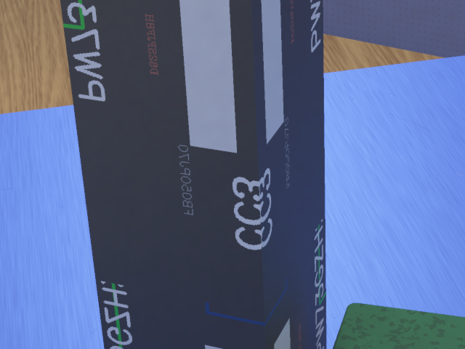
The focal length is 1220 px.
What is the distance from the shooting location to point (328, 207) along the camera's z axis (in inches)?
24.92

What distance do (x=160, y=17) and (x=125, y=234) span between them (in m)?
0.090

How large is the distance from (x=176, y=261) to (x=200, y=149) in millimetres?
50

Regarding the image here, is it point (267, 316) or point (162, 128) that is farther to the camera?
point (267, 316)

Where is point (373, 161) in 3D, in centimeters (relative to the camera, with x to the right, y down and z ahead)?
(7.7, -0.7, 67.1)

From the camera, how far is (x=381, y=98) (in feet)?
2.416

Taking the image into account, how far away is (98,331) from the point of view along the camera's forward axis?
0.552 meters

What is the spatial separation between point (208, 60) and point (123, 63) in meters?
0.031

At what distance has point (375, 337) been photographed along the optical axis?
474 millimetres

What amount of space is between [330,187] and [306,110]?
0.683ft

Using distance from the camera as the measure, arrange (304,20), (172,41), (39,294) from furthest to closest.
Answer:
(39,294) → (304,20) → (172,41)

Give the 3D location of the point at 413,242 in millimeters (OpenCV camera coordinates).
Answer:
(89, 33, 602)

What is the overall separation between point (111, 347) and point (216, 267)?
0.218ft

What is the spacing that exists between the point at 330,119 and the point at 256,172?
12.42 inches

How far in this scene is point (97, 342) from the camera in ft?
1.787

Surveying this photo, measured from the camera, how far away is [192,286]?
0.442 m

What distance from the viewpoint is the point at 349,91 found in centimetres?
74.7

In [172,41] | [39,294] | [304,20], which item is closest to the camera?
[172,41]

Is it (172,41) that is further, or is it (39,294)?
(39,294)

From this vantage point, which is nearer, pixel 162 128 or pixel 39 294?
pixel 162 128

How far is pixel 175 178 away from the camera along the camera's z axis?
420mm

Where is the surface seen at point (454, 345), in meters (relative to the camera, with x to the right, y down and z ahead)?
(0.085, 0.065, 0.468)

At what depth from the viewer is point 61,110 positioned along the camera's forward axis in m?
0.743
